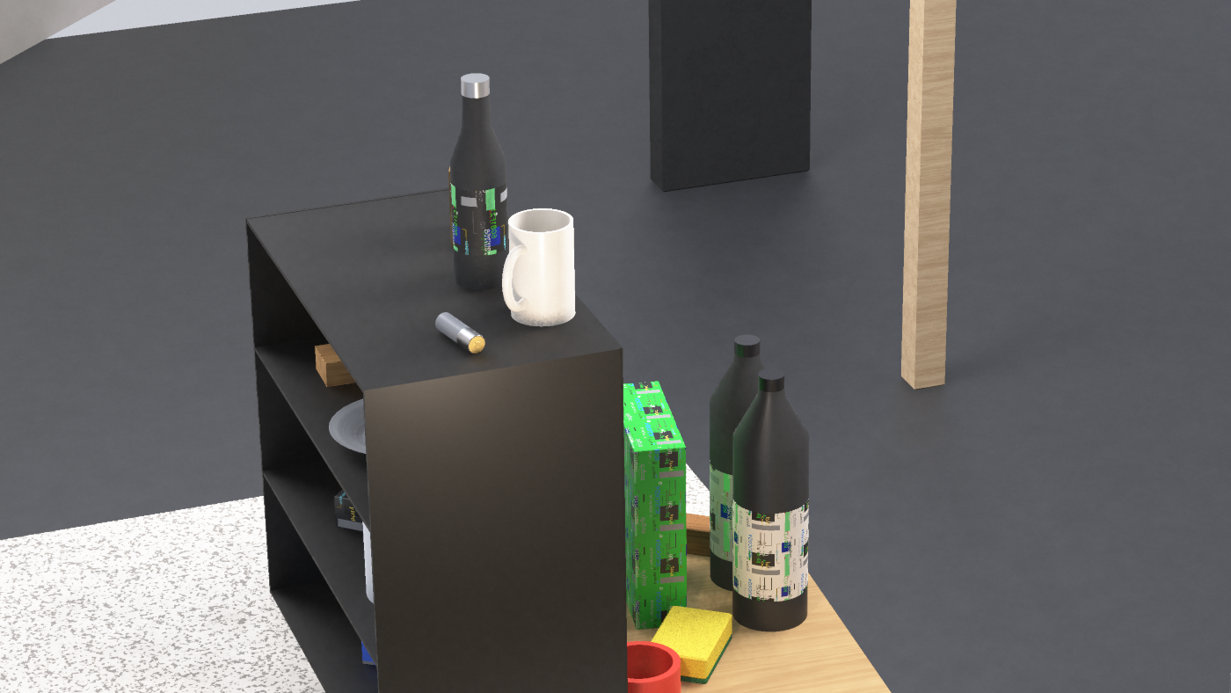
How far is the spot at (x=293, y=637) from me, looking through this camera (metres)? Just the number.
3.88
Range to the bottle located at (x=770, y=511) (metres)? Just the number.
3.81
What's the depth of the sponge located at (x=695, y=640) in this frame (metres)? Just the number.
3.79
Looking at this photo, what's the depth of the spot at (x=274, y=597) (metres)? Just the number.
3.96
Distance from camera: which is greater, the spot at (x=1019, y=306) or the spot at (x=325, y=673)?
spot at (x=1019, y=306)
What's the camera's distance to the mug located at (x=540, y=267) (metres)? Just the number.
3.46
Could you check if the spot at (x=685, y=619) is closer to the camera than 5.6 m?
Yes.
